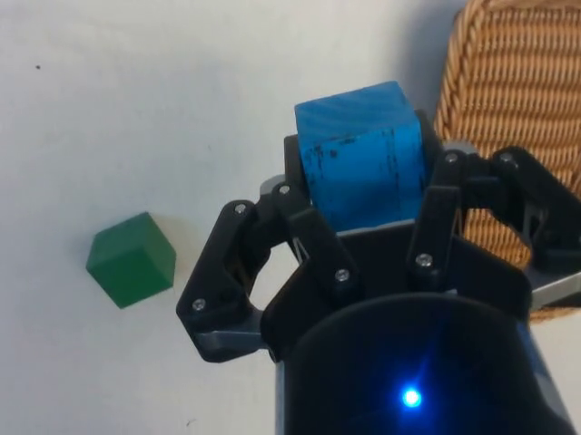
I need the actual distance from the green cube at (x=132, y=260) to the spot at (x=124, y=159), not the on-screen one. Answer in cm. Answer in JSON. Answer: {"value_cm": 8.0}
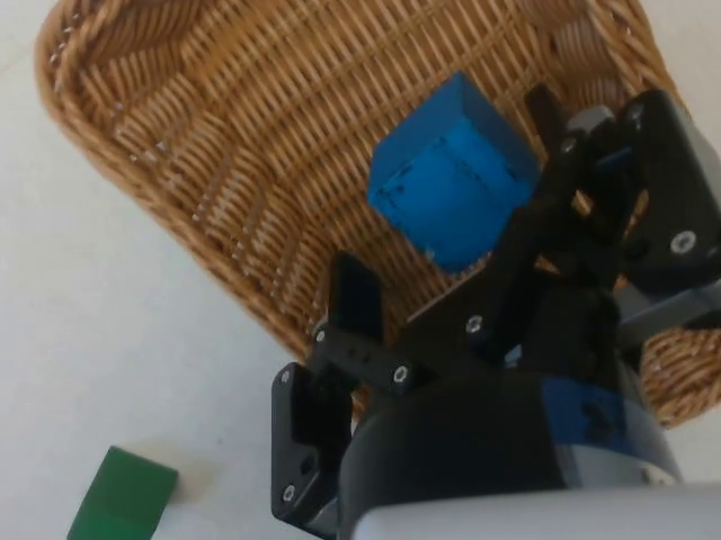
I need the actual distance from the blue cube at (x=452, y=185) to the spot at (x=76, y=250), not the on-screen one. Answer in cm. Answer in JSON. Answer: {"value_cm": 22.6}
